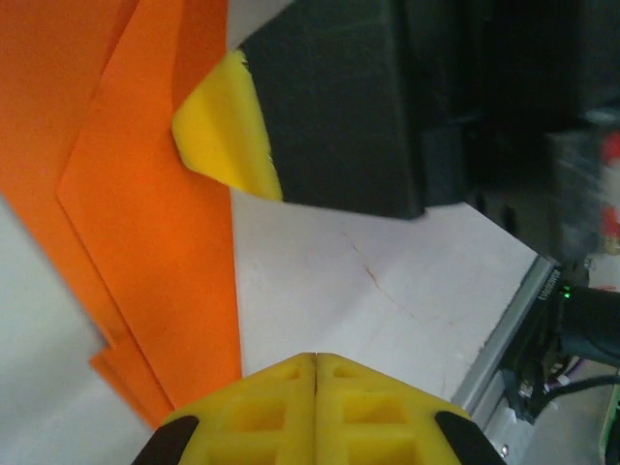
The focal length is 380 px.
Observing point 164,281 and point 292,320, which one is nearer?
point 164,281

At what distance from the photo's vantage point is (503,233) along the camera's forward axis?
0.27 meters

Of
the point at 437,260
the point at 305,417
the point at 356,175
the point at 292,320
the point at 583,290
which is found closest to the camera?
the point at 305,417

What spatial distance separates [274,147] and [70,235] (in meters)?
0.06

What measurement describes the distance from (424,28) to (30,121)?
0.09m

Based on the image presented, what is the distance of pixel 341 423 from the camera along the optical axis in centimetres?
6.1

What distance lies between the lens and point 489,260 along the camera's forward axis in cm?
26.1

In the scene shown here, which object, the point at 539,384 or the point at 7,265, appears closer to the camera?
the point at 7,265

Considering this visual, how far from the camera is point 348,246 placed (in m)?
0.17

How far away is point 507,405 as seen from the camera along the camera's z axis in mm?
306

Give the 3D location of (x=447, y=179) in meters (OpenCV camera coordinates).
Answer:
(0.032, -0.012, 0.089)

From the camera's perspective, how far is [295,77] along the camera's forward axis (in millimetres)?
79

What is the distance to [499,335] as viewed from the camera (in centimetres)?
28.3

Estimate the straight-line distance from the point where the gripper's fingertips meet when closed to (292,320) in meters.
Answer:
0.05

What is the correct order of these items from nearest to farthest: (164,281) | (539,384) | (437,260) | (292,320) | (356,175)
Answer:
1. (356,175)
2. (164,281)
3. (292,320)
4. (437,260)
5. (539,384)

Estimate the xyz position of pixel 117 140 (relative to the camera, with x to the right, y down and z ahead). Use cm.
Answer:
(-5.1, -2.4, 10.1)

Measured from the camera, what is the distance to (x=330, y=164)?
0.08m

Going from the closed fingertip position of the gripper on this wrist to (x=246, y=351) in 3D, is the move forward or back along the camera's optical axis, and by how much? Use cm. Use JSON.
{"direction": "forward", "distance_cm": 4.1}

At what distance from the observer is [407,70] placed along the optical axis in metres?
0.08

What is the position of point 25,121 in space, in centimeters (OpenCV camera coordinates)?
(-6.6, -2.6, 8.7)

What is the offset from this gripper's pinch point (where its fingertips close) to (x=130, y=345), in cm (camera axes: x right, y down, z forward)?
(-5.3, -0.3, 1.4)

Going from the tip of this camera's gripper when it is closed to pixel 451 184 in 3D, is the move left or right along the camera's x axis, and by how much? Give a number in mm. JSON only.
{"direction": "right", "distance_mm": 32}

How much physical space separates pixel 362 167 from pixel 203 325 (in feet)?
0.24

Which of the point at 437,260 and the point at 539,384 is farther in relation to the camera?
the point at 539,384

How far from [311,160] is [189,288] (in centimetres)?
6.0

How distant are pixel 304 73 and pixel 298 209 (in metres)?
0.07

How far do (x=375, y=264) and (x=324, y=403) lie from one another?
0.12m
